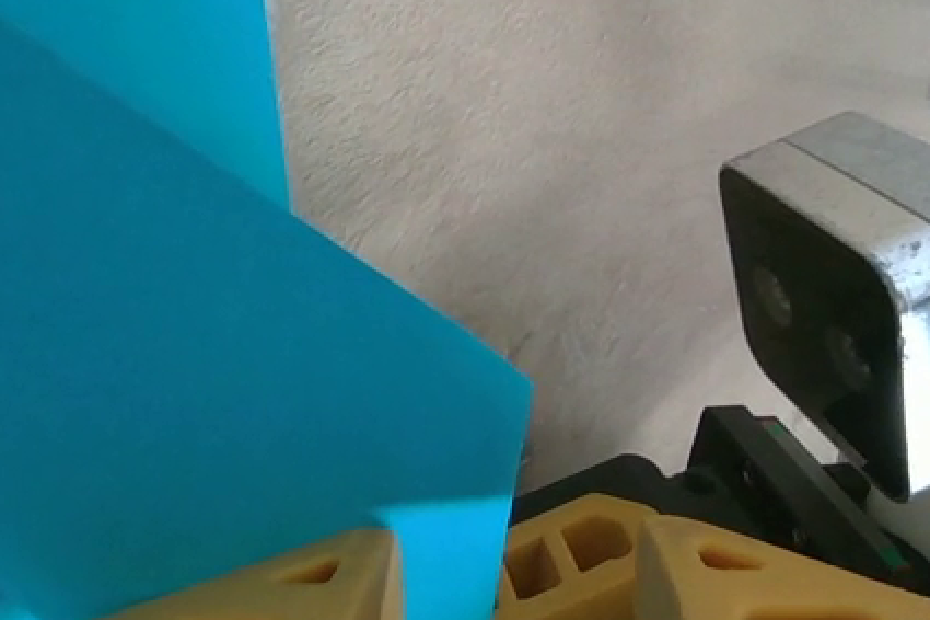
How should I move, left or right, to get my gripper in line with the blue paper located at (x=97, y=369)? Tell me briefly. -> left
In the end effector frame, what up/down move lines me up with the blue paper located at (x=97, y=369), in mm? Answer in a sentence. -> Nudge it 28mm up.
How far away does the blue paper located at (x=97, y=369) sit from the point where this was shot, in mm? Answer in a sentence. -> The camera is 77mm from the blue paper located at (x=97, y=369).
